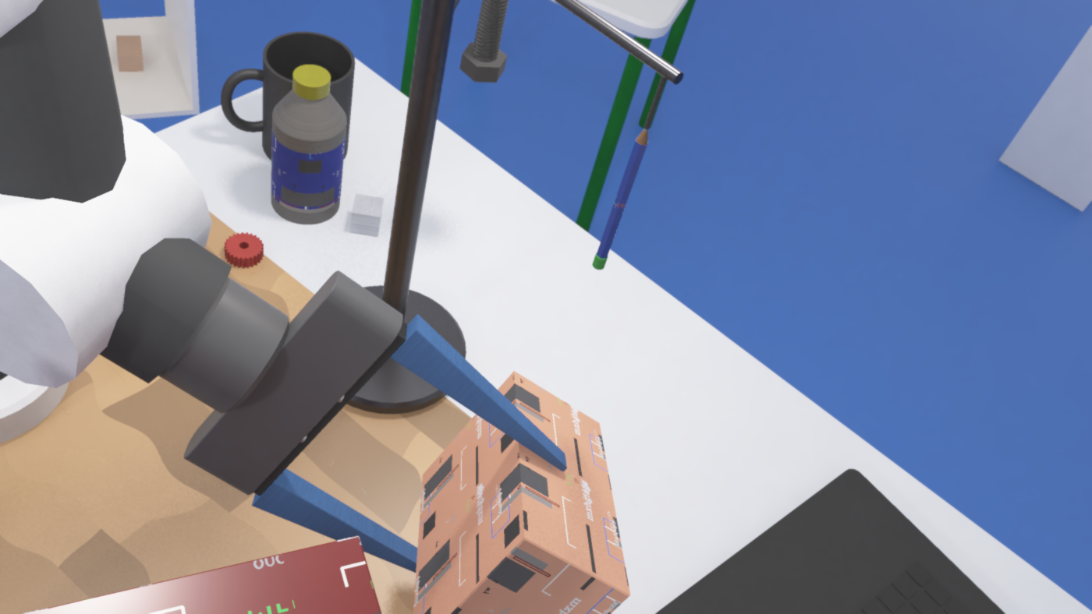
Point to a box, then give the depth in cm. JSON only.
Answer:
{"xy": [520, 519], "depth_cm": 53.8}

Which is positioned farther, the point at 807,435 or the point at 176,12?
the point at 176,12

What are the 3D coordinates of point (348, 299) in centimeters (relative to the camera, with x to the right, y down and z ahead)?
(-10.0, -0.4, 52.7)

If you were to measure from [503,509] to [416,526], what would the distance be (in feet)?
0.705

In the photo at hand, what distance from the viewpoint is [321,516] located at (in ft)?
1.960

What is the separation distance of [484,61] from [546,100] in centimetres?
140.5

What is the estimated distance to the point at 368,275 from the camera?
0.909 m

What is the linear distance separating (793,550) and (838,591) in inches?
1.69

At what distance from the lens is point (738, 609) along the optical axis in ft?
2.470

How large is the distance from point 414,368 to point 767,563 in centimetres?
36.8

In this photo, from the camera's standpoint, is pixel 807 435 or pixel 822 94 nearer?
pixel 807 435

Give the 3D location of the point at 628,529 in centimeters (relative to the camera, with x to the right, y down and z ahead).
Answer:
(6.3, 16.9, 79.3)

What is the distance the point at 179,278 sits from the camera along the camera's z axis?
50.5 cm

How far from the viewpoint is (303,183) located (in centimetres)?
89.7

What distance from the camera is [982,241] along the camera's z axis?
7.129 feet

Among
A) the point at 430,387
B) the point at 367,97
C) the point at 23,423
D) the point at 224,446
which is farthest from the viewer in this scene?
the point at 367,97

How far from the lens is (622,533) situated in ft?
2.590

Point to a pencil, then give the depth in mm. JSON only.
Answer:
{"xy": [621, 200], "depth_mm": 560}

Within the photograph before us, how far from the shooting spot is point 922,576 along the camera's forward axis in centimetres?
80.4
